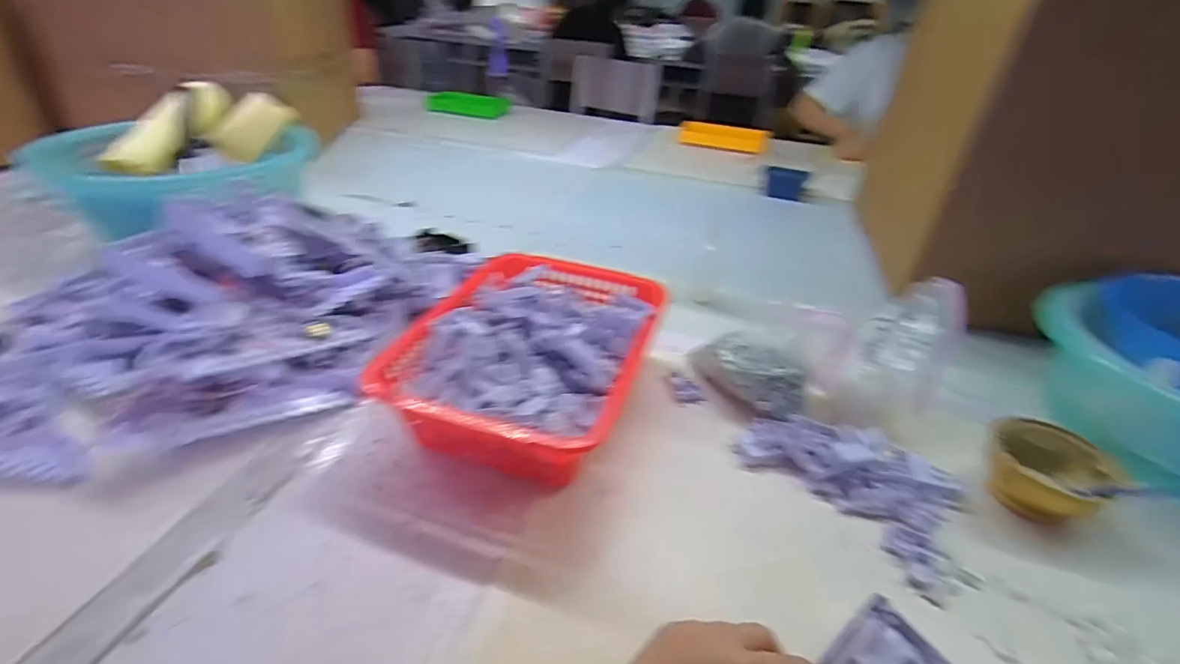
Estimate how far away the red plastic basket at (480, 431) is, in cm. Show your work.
Opposite edges: (376, 356), (612, 431)
Physical span ~ 26.6 cm
Apparent span = sqrt((612 - 376)**2 + (431 - 356)**2) = 248 px
Focal length ~ 530 px
Distance from the camera = focal length * physical span / apparent span = 530 * 26.6 / 248 = 56.8 cm
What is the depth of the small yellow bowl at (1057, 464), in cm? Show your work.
Opposite edges: (986, 479), (1129, 479)
Physical span ~ 13.4 cm
Apparent span = 1129 - 986 = 143 px
Distance from the camera = focal length * physical span / apparent span = 530 * 13.4 / 143 = 49.7 cm
